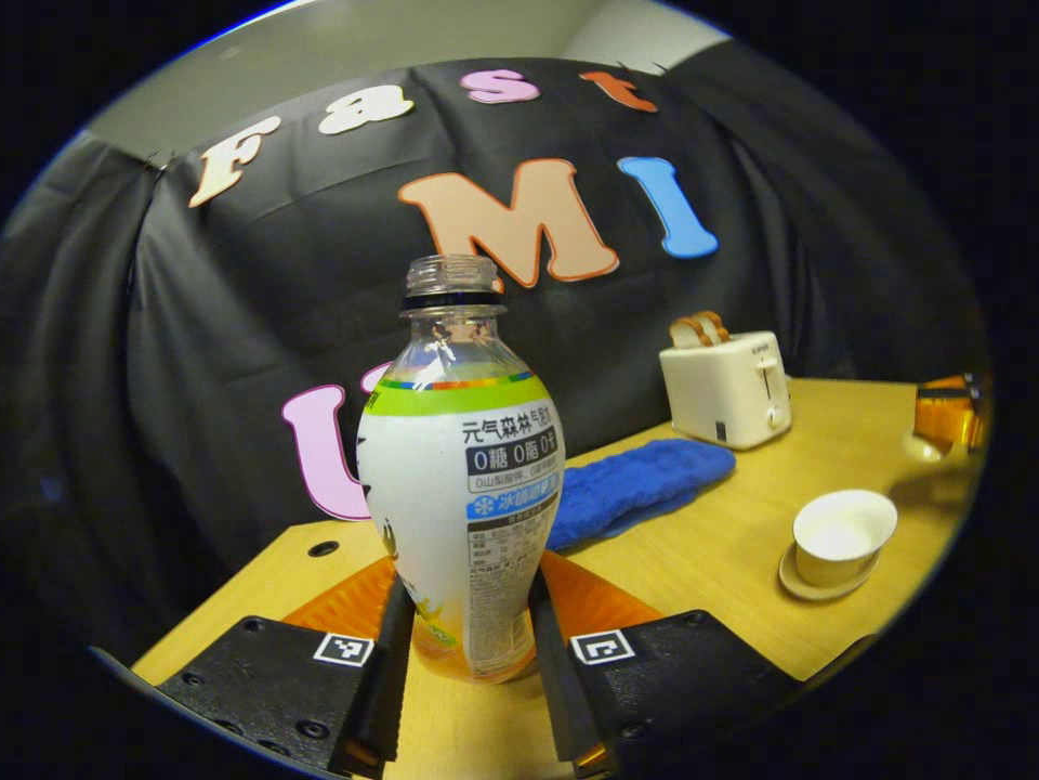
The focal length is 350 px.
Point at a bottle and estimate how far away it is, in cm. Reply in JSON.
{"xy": [460, 442], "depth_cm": 7.2}
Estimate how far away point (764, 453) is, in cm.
34.4
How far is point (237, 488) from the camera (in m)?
0.542
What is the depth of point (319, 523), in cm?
56.2
